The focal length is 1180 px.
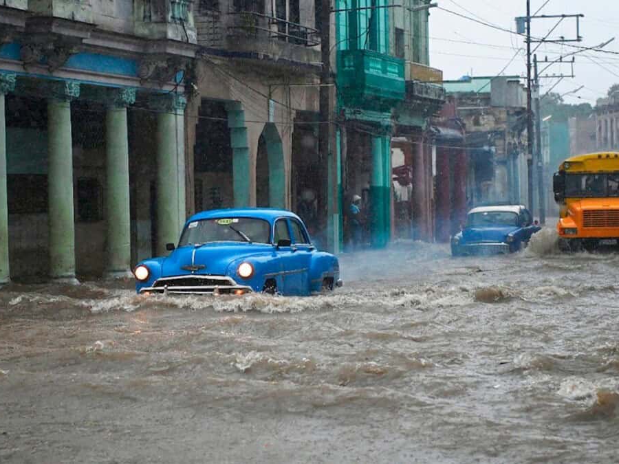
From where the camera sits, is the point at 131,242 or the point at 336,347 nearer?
the point at 336,347

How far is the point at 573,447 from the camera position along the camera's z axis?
8.12 meters

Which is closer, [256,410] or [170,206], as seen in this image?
[256,410]

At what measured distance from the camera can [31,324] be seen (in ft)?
50.6

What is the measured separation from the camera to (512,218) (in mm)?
33460

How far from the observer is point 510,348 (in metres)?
13.0

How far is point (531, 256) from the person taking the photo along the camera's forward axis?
3063 cm

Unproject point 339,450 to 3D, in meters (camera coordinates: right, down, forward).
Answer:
(0.20, 1.49, 8.06)

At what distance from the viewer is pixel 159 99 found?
89.3ft

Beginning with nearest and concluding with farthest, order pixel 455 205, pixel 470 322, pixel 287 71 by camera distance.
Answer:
pixel 470 322 → pixel 287 71 → pixel 455 205

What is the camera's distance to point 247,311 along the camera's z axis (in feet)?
48.6

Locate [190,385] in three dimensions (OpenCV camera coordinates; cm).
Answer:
(-106, 137, 1058)

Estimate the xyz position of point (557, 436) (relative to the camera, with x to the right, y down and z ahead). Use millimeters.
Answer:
(1779, 1471, 8435)

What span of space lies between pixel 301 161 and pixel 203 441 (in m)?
29.8

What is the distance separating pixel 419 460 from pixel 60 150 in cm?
1759

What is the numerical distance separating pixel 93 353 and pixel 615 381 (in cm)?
524

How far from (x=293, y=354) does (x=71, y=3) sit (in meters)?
12.9

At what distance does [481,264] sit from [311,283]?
41.2 feet

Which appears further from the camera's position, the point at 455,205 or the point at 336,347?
the point at 455,205

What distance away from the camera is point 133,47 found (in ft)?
83.0

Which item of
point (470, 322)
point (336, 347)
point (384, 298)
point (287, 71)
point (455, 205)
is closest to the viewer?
point (336, 347)

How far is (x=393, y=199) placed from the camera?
46.3 m

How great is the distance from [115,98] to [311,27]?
34.2 feet
